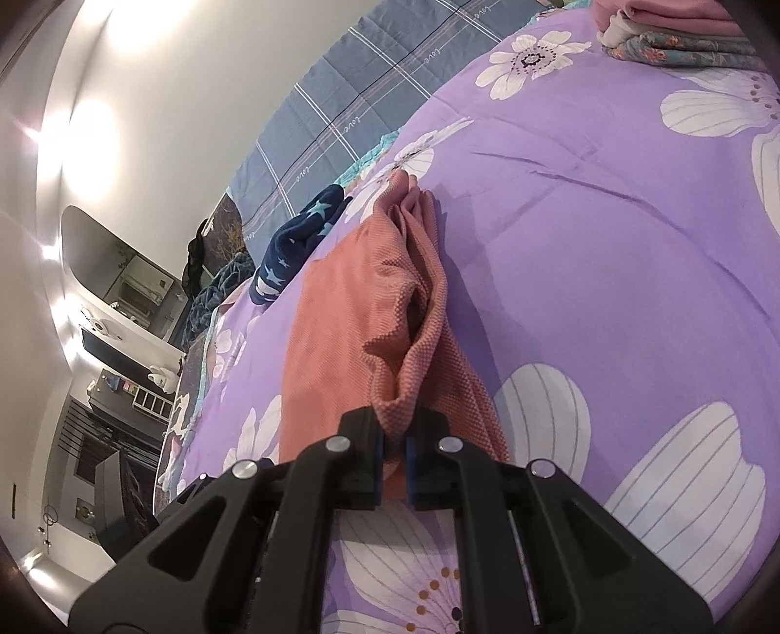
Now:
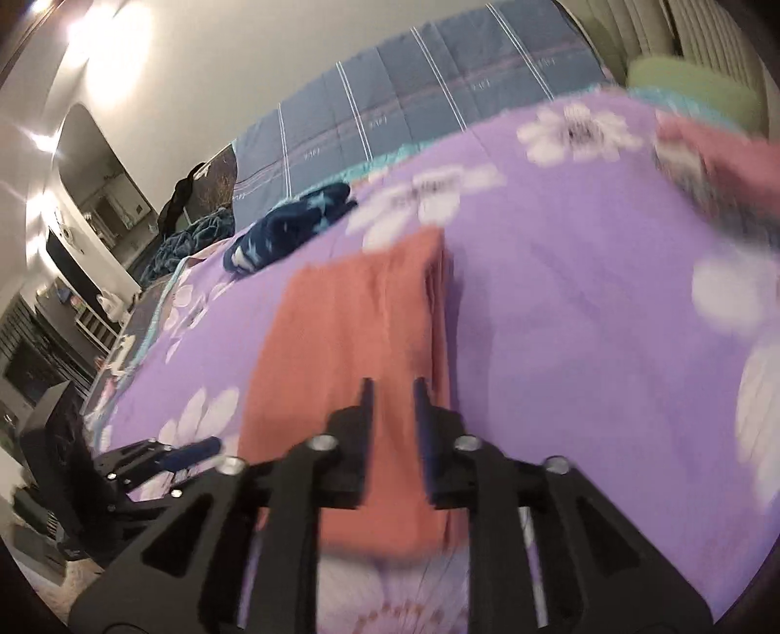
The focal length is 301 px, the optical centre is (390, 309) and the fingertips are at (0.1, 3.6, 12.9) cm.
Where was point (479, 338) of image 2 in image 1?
[476, 250]
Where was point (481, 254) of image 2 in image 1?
[460, 182]
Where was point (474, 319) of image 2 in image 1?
[466, 237]
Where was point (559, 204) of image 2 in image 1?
[525, 118]
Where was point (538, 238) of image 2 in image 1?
[511, 151]
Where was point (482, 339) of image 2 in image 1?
[479, 250]
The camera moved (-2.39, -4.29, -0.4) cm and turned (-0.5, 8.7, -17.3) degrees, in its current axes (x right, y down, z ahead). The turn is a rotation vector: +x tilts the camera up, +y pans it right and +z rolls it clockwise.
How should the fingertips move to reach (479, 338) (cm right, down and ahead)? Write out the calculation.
Match in image 1: (476, 250)
Lens distortion: small
Corrected for the turn = (476, 250) rotated by (0.5, -8.7, 17.3) degrees = (442, 270)
Shift in y = 270 − 338 = -68 px
Pixels from centre = 270 − 309 = -39 px
Depth = (focal length × move down − pixels from centre × move ahead) / shift = (301 × (-4.29) − (-39) × (-0.4)) / (-68) = (-1291.29 − 15.6) / (-68) = -1306.89 / (-68) = 19.2 cm
Right of the camera ≈ 5.9 cm
Down from the camera ≈ 1.9 cm
Offset = (right, down, depth) − fingertips = (5.9, 1.9, 19.2) − (0.1, 3.6, 12.9) = (5.8, -1.7, 6.3) cm
Is that point where the fingertips would close? no
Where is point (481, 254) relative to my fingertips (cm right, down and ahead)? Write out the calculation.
Match in image 1: (460, 182)
Lens distortion: too large to triangulate
Depth by eye ≈ 24.3 cm
Right of the camera ≈ 7.7 cm
Down from the camera ≈ -4.6 cm
Offset = (right, down, depth) − fingertips = (7.7, -4.6, 24.3) − (0.1, 3.6, 12.9) = (7.6, -8.2, 11.4) cm
Is that point where the fingertips would close? no
